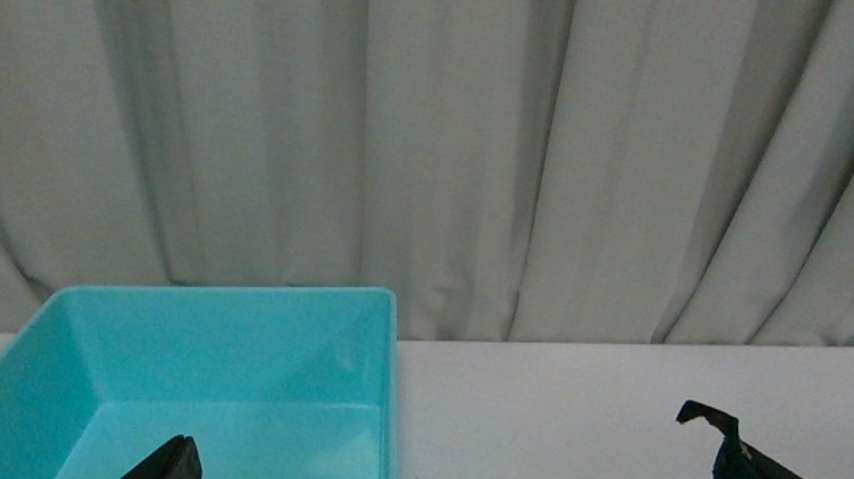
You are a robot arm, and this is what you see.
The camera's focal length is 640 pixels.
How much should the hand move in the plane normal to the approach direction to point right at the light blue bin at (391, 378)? Left: 0.006 m; down: 0.158 m
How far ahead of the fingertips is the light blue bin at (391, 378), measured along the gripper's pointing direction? About 0.231 m
